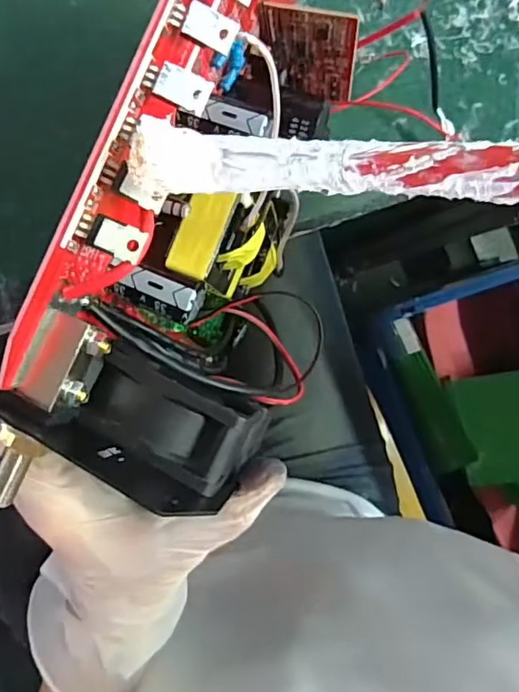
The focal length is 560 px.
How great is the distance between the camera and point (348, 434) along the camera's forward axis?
0.542 meters

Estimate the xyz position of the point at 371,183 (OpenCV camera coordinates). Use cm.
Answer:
(2.3, -3.8, 12.1)

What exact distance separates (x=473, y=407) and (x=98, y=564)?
834 millimetres

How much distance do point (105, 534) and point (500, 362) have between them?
0.916 m

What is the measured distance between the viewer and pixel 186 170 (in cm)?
13.4

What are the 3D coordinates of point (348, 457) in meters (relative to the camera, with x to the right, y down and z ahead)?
(0.073, 0.088, 0.536)

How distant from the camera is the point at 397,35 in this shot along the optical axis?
33.2 centimetres

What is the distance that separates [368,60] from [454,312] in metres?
0.701

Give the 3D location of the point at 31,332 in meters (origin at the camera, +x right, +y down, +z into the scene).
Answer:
(-0.065, -0.006, 0.149)

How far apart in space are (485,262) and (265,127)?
3.478ft

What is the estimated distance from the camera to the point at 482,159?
0.368ft

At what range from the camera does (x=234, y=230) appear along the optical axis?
0.190 meters

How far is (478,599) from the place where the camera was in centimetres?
26.6

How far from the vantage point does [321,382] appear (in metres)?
0.530

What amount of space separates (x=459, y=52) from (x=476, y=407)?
2.290ft

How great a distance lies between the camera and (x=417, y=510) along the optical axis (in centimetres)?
64.6

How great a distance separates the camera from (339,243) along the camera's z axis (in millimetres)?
1061
